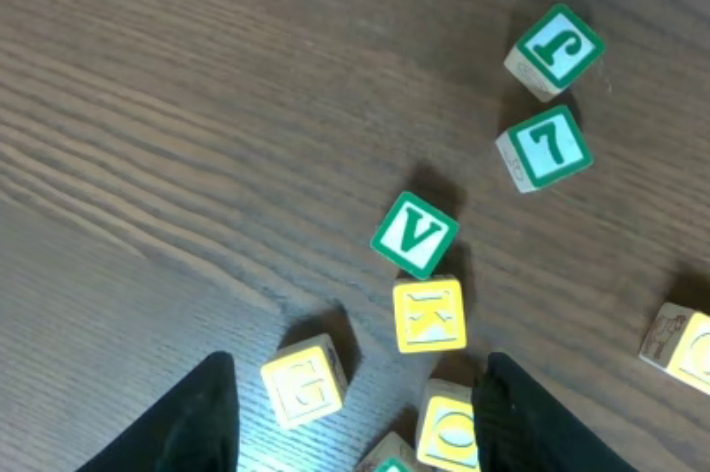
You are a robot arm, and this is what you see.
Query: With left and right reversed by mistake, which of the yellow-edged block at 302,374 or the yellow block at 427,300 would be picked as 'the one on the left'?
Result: the yellow block
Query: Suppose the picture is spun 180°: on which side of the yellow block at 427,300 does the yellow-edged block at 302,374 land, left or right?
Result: right
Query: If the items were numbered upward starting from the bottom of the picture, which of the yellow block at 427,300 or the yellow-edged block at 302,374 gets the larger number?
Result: the yellow block
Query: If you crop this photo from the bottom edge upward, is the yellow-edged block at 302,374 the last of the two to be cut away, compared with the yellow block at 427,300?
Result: no
